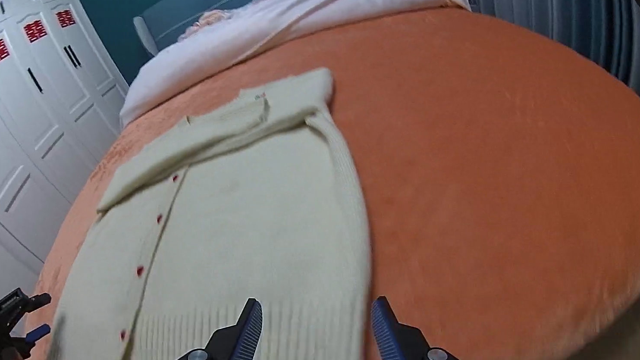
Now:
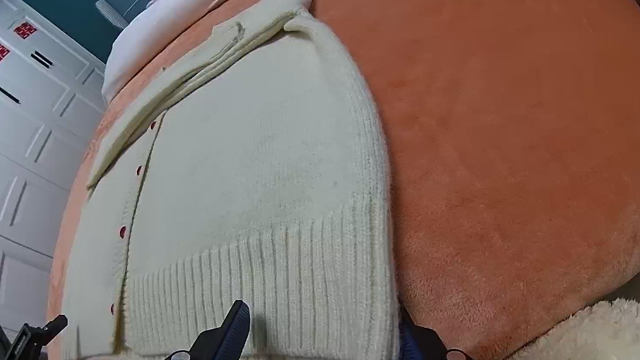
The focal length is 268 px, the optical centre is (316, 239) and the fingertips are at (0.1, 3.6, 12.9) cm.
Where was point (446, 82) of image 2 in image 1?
[425, 204]
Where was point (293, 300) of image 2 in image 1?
[291, 354]
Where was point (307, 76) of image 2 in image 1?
[319, 179]
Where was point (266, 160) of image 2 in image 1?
[277, 245]
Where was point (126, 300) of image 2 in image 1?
[138, 331]
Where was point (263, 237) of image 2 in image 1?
[273, 309]
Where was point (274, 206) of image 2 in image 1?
[281, 285]
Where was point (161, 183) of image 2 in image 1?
[181, 238]
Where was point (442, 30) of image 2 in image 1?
[433, 151]
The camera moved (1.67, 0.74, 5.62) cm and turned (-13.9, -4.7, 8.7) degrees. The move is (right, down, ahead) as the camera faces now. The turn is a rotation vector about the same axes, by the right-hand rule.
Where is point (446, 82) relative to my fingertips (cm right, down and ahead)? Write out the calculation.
Match in image 1: (425, 204)
Lens distortion: too large to triangulate
Depth by eye ≈ 13.8 cm
Right of the camera ≈ 8.5 cm
Down from the camera ≈ -10.3 cm
Offset = (right, down, depth) - fingertips = (8.5, -10.3, 13.8) - (0.1, 3.6, 12.9) = (8.4, -13.9, 0.9) cm
Between the fingers? no
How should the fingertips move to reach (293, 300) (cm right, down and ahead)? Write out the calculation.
Match in image 1: (291, 354)
Lens distortion: small
With the camera's turn undone = (291, 354) rotated by (13.9, 4.7, -8.7) degrees = (326, 284)
Parallax in x = 326 - 293 = 33 px
Pixels from centre = 326 - 316 = 10 px
Depth = (focal length * move right - pixels from centre * move ahead) / parallax = (268 * 1.67 - 10 * 5.62) / 33 = (447.56 - 56.2) / 33 = 391.36 / 33 = 11.9 cm
Right of the camera = (x - centre x) * depth / focal length = (293 - 316) * 11.9 / 268 = -1.0 cm
Down from the camera = (y - centre y) * depth / focal length = (300 - 239) * 11.9 / 268 = 2.7 cm
Offset = (right, down, depth) - fingertips = (-1.0, 2.7, 11.9) - (0.1, 3.6, 12.9) = (-1.1, -0.9, -1.0) cm
Between the fingers? maybe
